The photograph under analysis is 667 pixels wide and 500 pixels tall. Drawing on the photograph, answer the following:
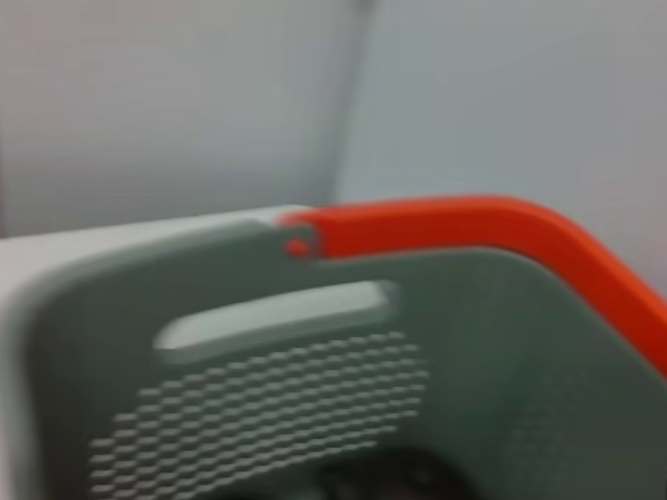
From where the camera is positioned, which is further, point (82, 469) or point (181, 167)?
point (181, 167)

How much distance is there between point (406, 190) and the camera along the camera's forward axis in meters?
0.684

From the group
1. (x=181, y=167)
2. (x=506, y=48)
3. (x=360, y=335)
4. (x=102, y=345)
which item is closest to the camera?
(x=102, y=345)

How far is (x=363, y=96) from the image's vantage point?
70.9cm

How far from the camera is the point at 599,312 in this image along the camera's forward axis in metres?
0.397

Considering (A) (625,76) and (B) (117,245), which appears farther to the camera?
(B) (117,245)

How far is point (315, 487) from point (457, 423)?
85 millimetres

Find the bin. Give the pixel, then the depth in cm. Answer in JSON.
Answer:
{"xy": [272, 424], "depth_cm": 45.3}

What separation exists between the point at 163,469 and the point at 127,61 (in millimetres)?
315

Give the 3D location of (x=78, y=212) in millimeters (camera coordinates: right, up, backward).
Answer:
(-189, 27, -695)

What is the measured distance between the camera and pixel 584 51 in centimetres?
50.4

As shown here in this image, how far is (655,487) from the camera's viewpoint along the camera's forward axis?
0.382 m

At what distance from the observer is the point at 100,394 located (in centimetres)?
37.8

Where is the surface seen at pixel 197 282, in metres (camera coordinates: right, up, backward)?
(-0.054, -0.013, -0.368)

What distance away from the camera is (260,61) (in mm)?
672

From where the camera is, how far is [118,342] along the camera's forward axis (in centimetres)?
36.5

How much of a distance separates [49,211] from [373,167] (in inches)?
9.58

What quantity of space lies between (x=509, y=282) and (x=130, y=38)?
1.102ft
